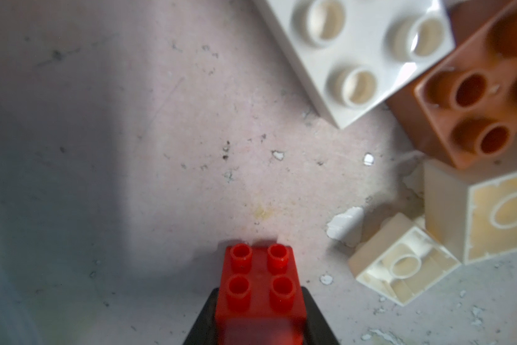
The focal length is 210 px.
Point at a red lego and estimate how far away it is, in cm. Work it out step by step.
Pixel: (260, 315)
Endpoints: (218, 294), (302, 294)
Size in pixels = 302 - 218 = 84 px
True size ~ 3.1 cm
Distance from the camera = focal length * true size / size in pixels = 210 * 3.1 / 84 = 7.8 cm
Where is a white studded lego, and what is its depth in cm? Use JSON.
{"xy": [360, 29], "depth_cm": 5.0}
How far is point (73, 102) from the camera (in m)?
0.071
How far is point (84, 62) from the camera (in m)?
0.066
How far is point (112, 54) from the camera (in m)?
0.065
